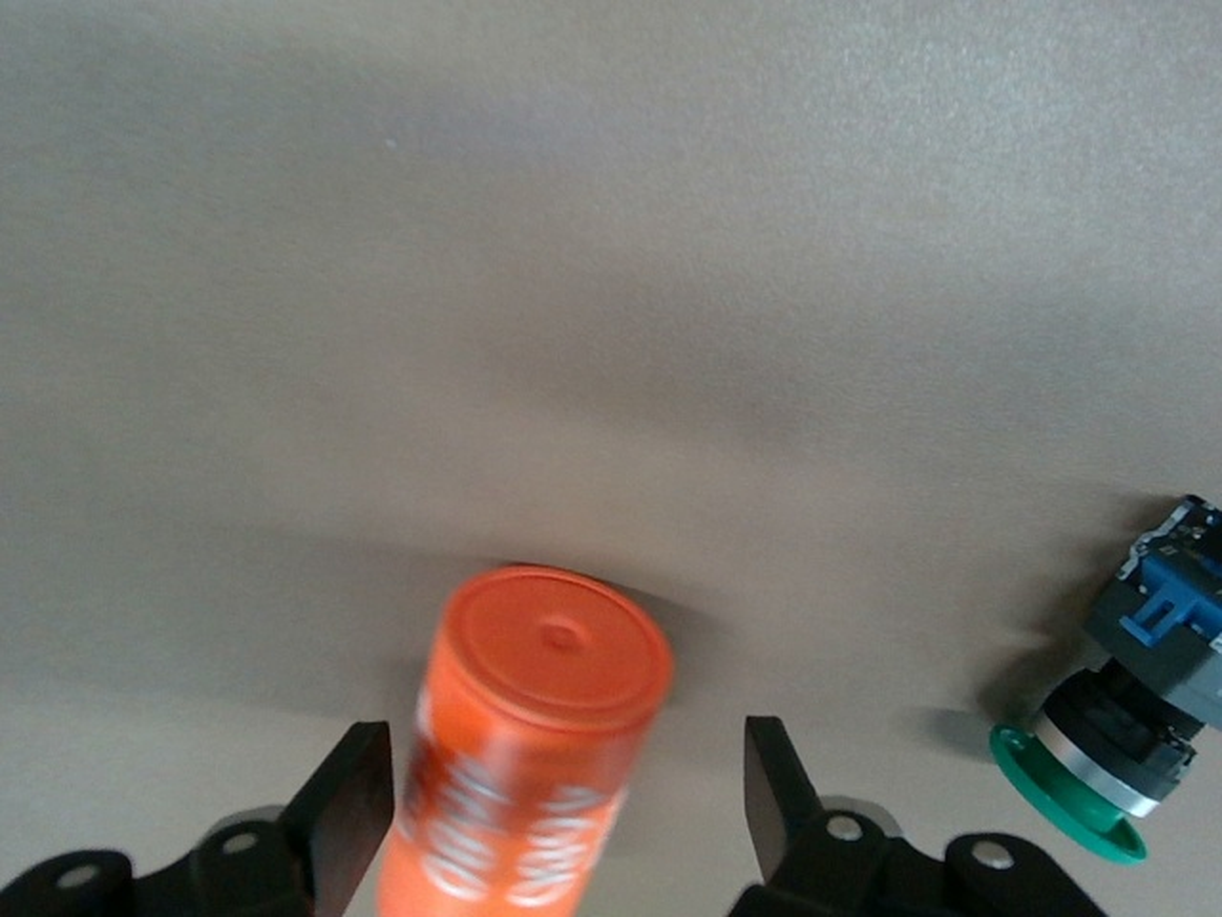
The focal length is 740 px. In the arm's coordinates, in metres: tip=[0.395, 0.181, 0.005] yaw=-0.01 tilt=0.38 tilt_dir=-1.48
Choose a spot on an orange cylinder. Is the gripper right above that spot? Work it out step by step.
Orange cylinder: at (548, 669)
Where the gripper would land: (570, 746)
Gap right in the picture ≈ -0.001 m
Gap up in the picture ≈ 0.040 m
Picture right, in the arm's axes = (cos(yaw), sin(yaw)) = (cos(-0.01), sin(-0.01)) = (1.000, -0.010)
Picture up, in the arm's axes = (-sin(yaw), cos(yaw)) = (0.010, 1.000)
Move = gap right × picture right + gap up × picture up = -0.001 × (1.000, -0.010) + 0.040 × (0.010, 1.000) = (-0.001, 0.040) m
Target = tip + move = (0.395, 0.181) + (-0.001, 0.040) = (0.394, 0.221) m
Length of the move = √((-0.001)² + 0.040²) = 0.040 m
Lined up (within 0.02 m)? 0.040 ≥ 0.02, so no
